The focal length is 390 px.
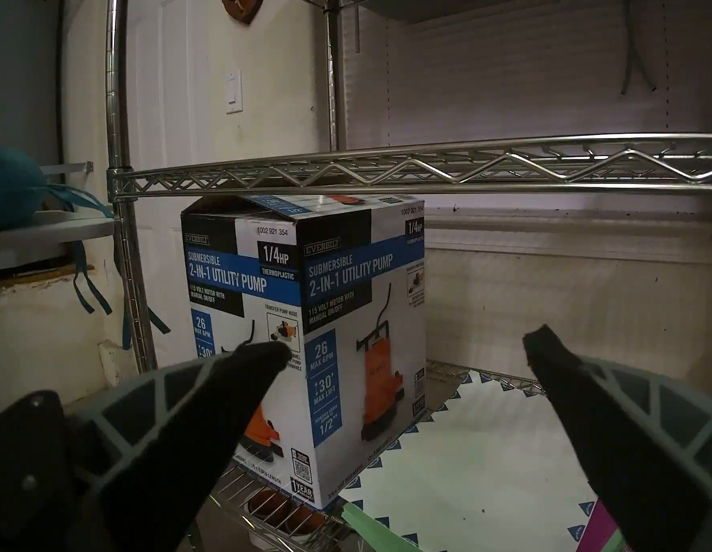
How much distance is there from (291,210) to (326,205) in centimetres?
4.7

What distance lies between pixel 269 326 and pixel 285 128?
0.704m

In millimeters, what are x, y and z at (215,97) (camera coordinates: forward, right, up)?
(1101, -418, 516)

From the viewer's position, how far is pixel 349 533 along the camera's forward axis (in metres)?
0.400

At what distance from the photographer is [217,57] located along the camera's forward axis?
41.67 inches

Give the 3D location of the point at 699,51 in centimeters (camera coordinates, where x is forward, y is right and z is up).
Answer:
(48.7, 57.1, 37.3)

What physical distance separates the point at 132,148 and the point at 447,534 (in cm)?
167.6

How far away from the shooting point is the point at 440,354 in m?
0.856

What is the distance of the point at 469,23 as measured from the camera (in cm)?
71.8

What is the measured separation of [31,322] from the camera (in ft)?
5.420

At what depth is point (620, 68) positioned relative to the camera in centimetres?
57.5

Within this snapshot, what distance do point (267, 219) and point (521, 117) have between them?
23.15 inches

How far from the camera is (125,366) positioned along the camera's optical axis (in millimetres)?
1798

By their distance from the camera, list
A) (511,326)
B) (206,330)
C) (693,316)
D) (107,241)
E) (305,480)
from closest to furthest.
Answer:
1. (305,480)
2. (206,330)
3. (693,316)
4. (511,326)
5. (107,241)

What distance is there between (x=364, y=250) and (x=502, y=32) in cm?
58.7

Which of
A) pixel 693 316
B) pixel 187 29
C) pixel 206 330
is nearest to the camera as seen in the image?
pixel 206 330

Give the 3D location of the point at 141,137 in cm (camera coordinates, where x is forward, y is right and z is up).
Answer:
(143.9, -82.2, 51.6)

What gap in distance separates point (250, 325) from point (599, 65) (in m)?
0.717

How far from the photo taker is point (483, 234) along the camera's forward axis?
0.740 m

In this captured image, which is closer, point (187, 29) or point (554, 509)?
point (554, 509)

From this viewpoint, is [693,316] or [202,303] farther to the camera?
[693,316]

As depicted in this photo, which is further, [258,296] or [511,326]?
[511,326]

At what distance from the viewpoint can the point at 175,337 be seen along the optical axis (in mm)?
1568
